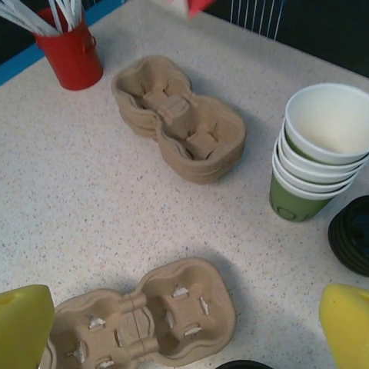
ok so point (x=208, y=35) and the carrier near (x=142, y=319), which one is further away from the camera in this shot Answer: Ranking point (x=208, y=35) and the carrier near (x=142, y=319) by depth, the farther comes out as point (x=208, y=35).
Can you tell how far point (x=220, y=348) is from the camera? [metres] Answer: In this image, the depth of point (x=220, y=348) is roughly 0.304 m.
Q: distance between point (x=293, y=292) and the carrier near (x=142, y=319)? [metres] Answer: Straight-line distance, point (x=293, y=292) to the carrier near (x=142, y=319): 0.184 m.
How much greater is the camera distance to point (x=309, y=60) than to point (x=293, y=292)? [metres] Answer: The distance from the camera to point (x=309, y=60) exceeds that to point (x=293, y=292) by 0.210 m.
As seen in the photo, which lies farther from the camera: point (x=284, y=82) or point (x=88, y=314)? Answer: Between point (x=284, y=82) and point (x=88, y=314), the object deeper in the scene is point (x=284, y=82).
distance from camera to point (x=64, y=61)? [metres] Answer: Measured from the camera, point (x=64, y=61) is 0.527 m away.
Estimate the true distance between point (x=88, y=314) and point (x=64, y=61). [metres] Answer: The actual distance between point (x=88, y=314) and point (x=64, y=61) is close to 0.422 m.
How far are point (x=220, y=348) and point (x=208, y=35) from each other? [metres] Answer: The distance from point (x=220, y=348) to point (x=208, y=35) is 0.592 m.
